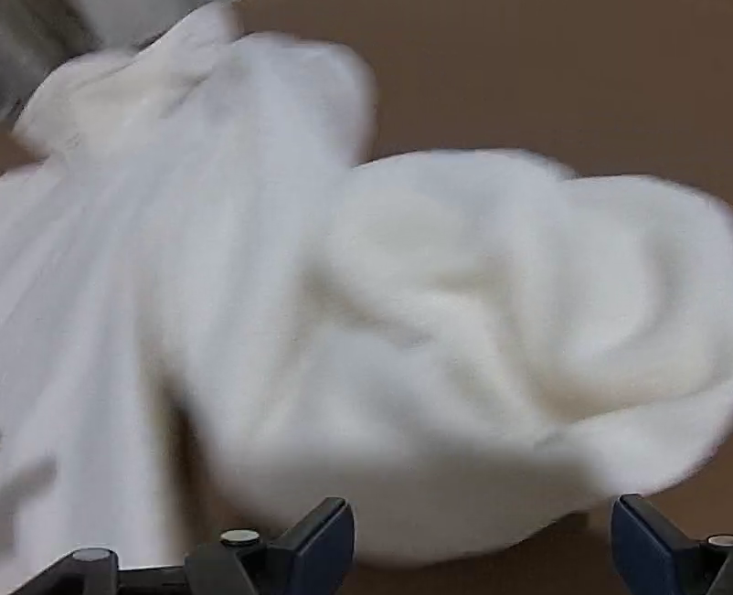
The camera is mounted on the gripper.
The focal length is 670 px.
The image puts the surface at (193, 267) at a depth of 27.1 cm.
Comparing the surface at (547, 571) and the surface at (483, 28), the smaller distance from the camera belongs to the surface at (547, 571).
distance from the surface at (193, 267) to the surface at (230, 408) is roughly 7.3 cm
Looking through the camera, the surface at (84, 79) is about 48.6 cm away.
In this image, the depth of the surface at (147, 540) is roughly 22.8 cm.
